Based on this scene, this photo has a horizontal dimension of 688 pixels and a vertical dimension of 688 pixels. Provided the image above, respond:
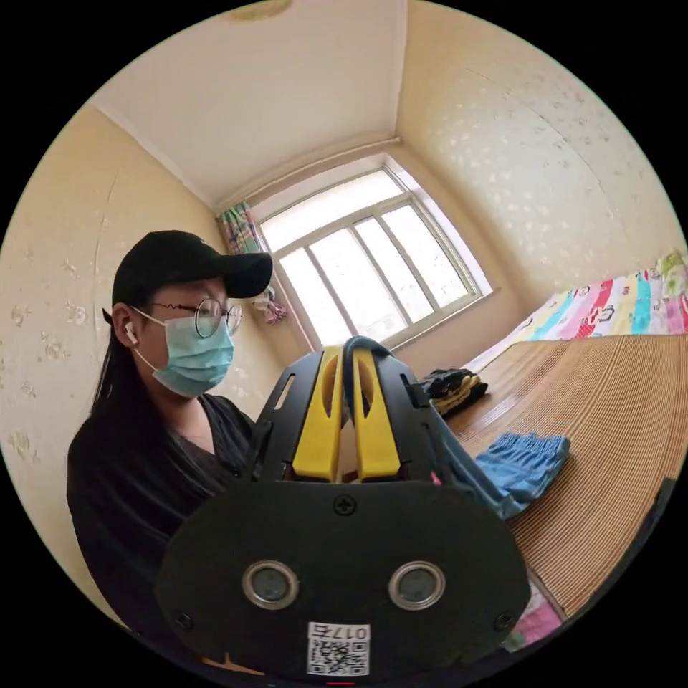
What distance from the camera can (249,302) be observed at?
5.269 feet

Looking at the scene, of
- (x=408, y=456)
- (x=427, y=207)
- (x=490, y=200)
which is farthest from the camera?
(x=427, y=207)

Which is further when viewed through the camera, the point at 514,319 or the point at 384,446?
the point at 514,319

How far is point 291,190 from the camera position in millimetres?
1689

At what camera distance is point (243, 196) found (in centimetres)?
159.8

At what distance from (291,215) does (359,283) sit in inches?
43.87

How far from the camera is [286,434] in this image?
0.069m

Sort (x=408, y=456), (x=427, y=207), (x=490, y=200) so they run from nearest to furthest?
(x=408, y=456) → (x=490, y=200) → (x=427, y=207)

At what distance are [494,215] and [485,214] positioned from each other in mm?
109

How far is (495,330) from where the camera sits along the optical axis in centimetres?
151.4

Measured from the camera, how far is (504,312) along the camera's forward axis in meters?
1.501

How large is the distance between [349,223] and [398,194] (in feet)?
2.249

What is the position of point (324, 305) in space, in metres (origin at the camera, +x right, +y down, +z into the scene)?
(-0.155, -0.425, 1.824)

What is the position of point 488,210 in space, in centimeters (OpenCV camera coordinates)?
(133.9, -128.3, 125.7)

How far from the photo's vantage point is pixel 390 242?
5.836 feet

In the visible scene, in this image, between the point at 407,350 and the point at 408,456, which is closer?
the point at 408,456

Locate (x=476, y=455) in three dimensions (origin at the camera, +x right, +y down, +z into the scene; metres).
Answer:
(0.390, 0.298, 0.458)

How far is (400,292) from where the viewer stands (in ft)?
5.791

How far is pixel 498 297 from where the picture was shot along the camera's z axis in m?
1.505

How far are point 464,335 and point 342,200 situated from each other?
183.9 cm

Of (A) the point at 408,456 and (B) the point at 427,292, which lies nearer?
(A) the point at 408,456

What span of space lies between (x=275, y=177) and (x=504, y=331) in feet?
9.041

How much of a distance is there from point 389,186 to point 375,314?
153.0 centimetres
